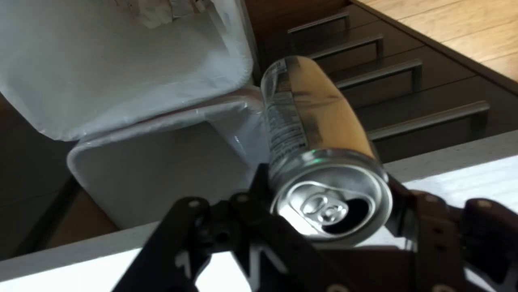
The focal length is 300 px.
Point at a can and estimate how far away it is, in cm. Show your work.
Location: (328, 179)
Edge pixels: (270, 154), (370, 146)
Size in pixels = sqrt((370 - 270)^2 + (154 - 146)^2) = 100 px
Real size ≈ 4.8 cm
Depth = focal length * real size / size in pixels = 300 * 4.8 / 100 = 14.4 cm
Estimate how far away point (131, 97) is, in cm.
50.6
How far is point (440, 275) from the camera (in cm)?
7.3
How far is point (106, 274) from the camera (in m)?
0.362
